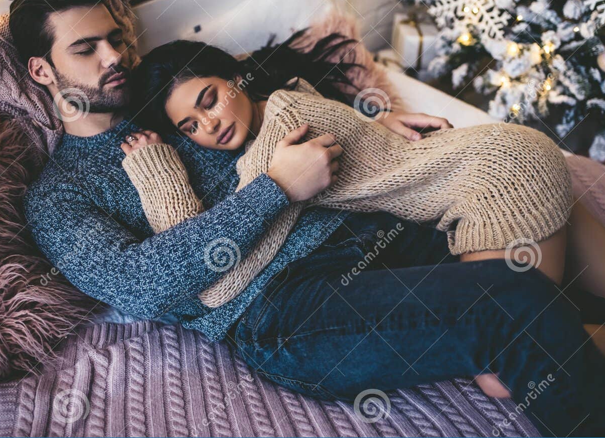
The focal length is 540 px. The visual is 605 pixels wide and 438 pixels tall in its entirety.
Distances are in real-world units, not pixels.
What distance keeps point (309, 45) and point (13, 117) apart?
2.42ft

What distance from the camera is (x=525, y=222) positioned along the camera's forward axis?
0.98 meters

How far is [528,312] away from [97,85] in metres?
0.92

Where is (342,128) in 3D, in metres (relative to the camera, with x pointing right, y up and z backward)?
(0.08, 0.19, -1.11)

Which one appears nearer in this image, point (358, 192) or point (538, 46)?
point (358, 192)

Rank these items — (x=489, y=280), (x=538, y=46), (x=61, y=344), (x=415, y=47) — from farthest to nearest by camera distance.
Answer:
1. (x=415, y=47)
2. (x=538, y=46)
3. (x=61, y=344)
4. (x=489, y=280)

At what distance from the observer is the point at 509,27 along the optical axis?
168cm

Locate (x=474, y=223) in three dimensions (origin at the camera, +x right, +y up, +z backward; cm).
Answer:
(32, -1, -101)

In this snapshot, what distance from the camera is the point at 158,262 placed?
94 cm

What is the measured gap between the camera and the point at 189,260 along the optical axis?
0.94 m

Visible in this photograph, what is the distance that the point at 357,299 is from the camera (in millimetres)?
948

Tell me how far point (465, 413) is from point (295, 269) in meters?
0.39

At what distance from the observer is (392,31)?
2115 millimetres

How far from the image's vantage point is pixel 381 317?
0.92 meters

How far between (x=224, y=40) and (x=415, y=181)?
2.28 ft

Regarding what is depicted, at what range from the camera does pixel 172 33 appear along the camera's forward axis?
141 cm

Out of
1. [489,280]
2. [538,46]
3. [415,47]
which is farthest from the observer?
[415,47]

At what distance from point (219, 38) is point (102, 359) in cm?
86

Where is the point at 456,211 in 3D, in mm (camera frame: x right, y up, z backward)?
(299, 14, -1051)

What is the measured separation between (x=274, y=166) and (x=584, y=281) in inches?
27.1

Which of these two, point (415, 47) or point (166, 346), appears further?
point (415, 47)

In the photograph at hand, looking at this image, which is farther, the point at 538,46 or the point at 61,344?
the point at 538,46

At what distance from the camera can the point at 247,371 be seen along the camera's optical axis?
1.05 m
